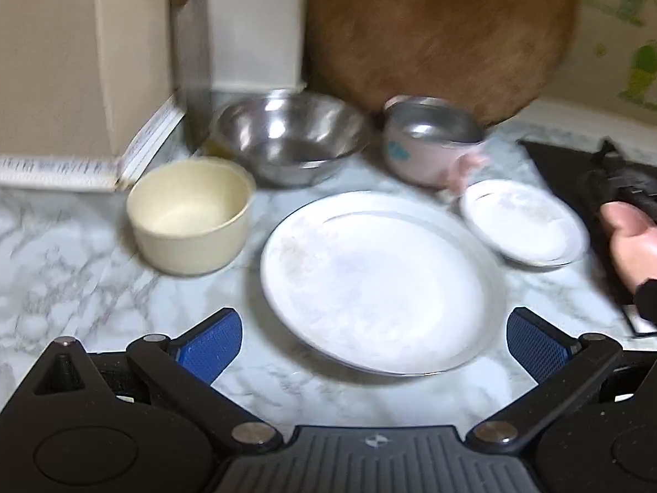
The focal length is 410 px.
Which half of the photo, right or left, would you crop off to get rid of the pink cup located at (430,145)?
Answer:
right
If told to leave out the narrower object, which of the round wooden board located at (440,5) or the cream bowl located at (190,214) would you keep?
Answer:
the round wooden board
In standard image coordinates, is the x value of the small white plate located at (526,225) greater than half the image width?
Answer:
yes
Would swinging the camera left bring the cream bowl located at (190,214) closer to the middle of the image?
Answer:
yes
